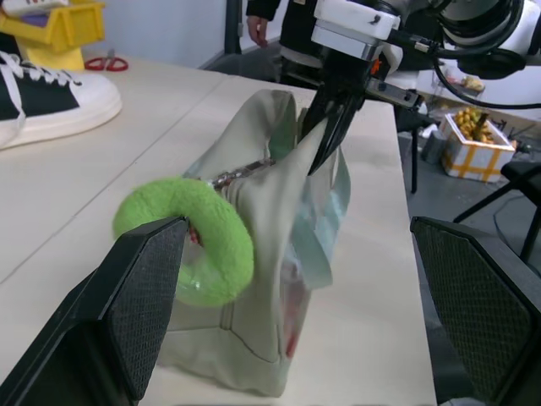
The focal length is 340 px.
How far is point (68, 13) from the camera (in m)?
0.617
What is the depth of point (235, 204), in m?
0.171
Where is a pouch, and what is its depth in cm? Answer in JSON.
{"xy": [270, 279], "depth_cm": 16.8}
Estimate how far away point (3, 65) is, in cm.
42.7
